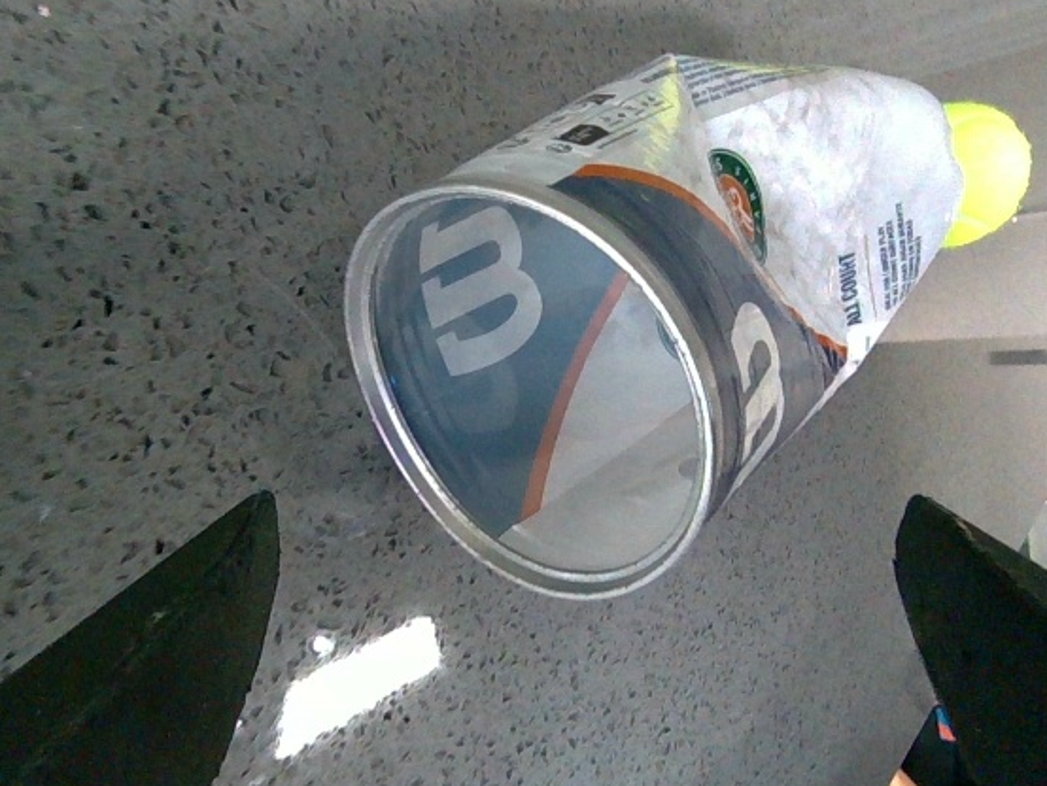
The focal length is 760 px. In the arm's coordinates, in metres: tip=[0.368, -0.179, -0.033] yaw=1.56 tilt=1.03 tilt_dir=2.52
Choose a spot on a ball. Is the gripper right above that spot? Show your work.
Ball: at (993, 153)
Where the gripper would land: (327, 535)
Offset right in the picture ≈ 0.275 m
Offset up in the picture ≈ 0.173 m
Picture right, in the arm's axes = (cos(yaw), sin(yaw)) = (cos(1.56), sin(1.56)) = (0.011, 1.000)
Picture up, in the arm's axes = (-sin(yaw), cos(yaw)) = (-1.000, 0.011)
Move = offset right · picture right + offset up · picture up = 0.275 · (0.011, 1.000) + 0.173 · (-1.000, 0.011) = (-0.170, 0.277) m
Target = tip + move = (0.368, -0.179) + (-0.170, 0.277) = (0.198, 0.098) m
Length of the move = √((-0.170)² + 0.277²) = 0.325 m
Lined up (within 0.02 m)? 0.325 ≥ 0.02, so no
